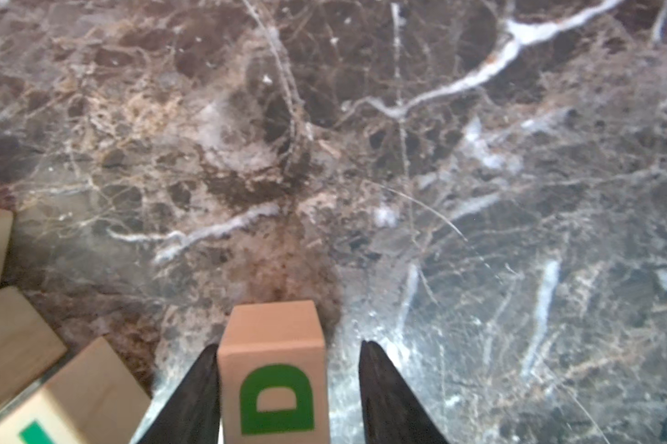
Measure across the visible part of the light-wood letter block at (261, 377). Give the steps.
Physical size ~ 2.8 cm
Edge pixels: (220, 379), (325, 374)
Size in pixels = sqrt((325 - 220)**2 + (379 - 374)**2) = 105 px
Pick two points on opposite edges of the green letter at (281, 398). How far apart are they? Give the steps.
Physical size ~ 1.9 cm
Edge pixels: (239, 401), (312, 396)
Size in pixels = sqrt((312 - 239)**2 + (401 - 396)**2) = 73 px
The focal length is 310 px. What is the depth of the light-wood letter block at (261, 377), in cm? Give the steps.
Depth = focal length * physical size / size in pixels = 310 * 2.8 / 105 = 8.3 cm
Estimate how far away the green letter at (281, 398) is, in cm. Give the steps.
Depth = focal length * physical size / size in pixels = 310 * 1.9 / 73 = 8.1 cm
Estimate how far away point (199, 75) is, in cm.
11.1
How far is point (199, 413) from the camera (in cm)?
6.9
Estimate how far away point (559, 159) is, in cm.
11.7
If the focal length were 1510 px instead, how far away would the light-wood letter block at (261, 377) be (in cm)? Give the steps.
Depth = focal length * physical size / size in pixels = 1510 * 2.8 / 105 = 40.3 cm
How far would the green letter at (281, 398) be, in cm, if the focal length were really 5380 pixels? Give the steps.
Depth = focal length * physical size / size in pixels = 5380 * 1.9 / 73 = 140.0 cm
